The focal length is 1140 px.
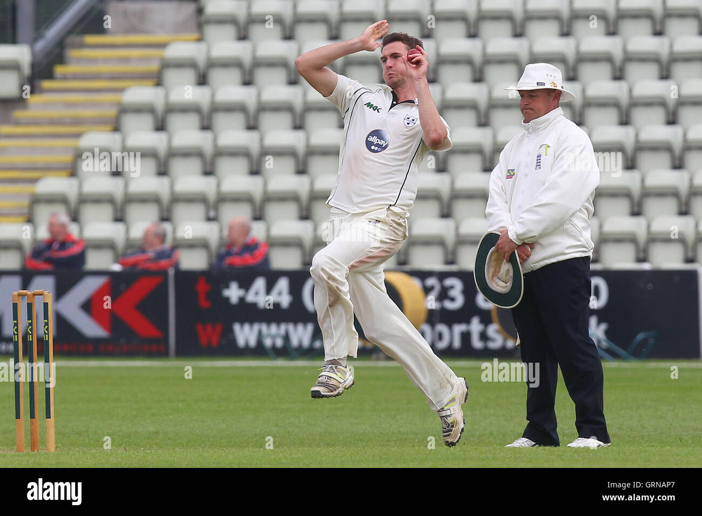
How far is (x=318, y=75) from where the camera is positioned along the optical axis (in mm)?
6934

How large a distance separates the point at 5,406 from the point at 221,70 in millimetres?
9958

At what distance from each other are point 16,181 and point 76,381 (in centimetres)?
733

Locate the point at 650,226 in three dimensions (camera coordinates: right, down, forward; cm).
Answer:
(426, -44, 1617)

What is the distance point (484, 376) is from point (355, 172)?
6464 millimetres

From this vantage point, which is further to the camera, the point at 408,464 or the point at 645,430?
the point at 645,430

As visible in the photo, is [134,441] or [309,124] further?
[309,124]

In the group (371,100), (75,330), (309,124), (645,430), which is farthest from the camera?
(309,124)

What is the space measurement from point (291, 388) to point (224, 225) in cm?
594

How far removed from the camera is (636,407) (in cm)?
991

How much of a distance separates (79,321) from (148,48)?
761 centimetres

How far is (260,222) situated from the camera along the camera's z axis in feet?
55.5

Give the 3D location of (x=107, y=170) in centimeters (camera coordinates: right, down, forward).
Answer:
(-391, -140, 1828)

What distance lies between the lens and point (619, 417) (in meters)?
9.16

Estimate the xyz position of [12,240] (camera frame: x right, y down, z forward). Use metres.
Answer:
(-5.03, -0.26, 16.94)

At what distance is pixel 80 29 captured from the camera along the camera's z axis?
20953mm

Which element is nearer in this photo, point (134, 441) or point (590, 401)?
point (590, 401)

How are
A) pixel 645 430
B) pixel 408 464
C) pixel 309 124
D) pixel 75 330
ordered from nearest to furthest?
pixel 408 464 → pixel 645 430 → pixel 75 330 → pixel 309 124

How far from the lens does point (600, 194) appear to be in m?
16.8

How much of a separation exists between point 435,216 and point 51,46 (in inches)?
323

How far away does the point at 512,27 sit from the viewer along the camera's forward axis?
63.5ft

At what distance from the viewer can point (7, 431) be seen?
8.60m

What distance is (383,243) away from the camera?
677 centimetres
